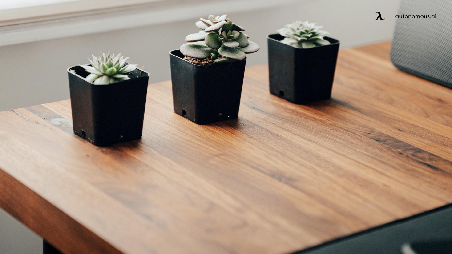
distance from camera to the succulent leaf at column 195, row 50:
670 millimetres
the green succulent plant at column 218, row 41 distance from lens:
673 millimetres
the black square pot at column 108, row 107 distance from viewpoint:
630 millimetres
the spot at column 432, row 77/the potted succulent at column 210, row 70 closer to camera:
the potted succulent at column 210, row 70
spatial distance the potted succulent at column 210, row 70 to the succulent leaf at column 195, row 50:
22 millimetres
